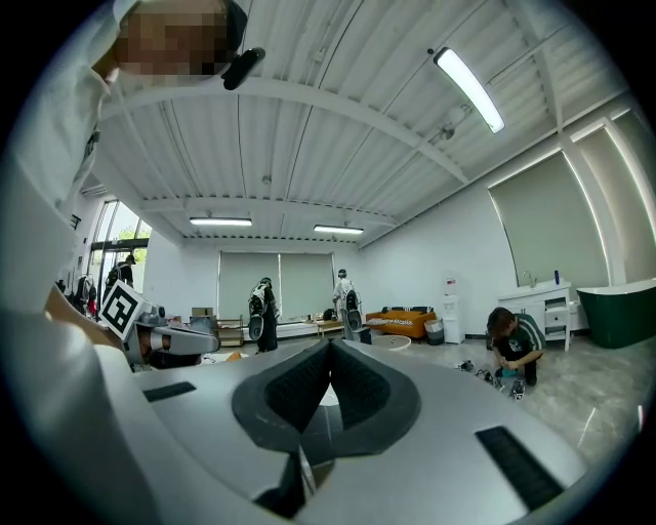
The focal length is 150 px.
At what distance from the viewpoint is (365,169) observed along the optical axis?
216.2cm

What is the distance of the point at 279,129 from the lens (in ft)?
4.54

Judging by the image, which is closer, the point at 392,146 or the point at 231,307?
the point at 392,146

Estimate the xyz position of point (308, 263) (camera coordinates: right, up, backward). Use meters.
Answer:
(-0.757, -0.022, -4.990)

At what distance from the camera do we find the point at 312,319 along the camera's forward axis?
4.63m

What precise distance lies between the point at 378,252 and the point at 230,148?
4438 millimetres

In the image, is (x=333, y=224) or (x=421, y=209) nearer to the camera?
(x=421, y=209)

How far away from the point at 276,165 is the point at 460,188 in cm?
321.0

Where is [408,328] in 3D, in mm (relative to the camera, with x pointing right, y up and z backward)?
(1569, -1350, -2824)

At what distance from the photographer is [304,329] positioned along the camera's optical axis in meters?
4.22

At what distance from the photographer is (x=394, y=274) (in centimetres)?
415.6

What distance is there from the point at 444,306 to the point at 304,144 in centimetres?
341.3

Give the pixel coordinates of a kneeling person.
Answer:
[511,344]

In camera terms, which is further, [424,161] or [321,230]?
[321,230]

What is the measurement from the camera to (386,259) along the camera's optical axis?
173.74 inches

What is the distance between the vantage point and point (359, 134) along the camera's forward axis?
1560 mm

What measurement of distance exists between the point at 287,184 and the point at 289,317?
3647 mm

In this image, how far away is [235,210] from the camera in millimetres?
2618
